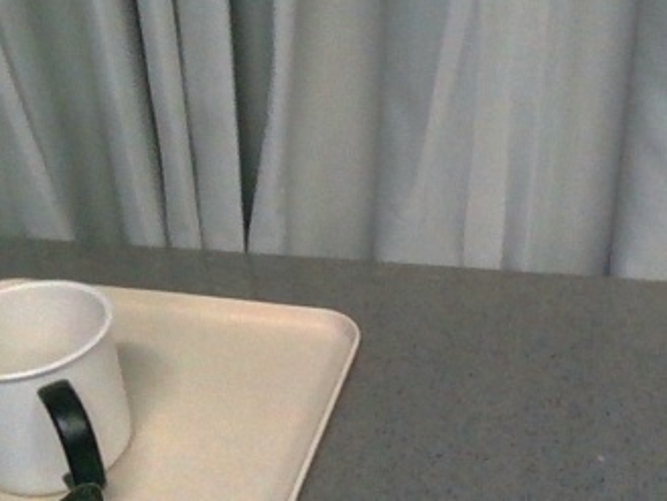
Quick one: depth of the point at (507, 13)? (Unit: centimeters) ~55.1 cm
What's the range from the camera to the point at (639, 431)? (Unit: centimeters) ~47.3 cm
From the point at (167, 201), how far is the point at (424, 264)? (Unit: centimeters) ~22.9 cm
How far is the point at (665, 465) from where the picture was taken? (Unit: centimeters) ~44.4 cm
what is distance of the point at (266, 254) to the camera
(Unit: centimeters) ~71.4 cm
